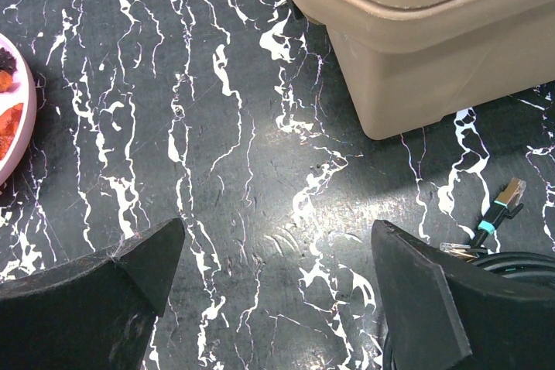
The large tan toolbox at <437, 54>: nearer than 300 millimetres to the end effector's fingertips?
yes
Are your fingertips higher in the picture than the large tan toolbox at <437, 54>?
no
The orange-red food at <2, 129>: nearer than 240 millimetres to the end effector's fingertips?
no
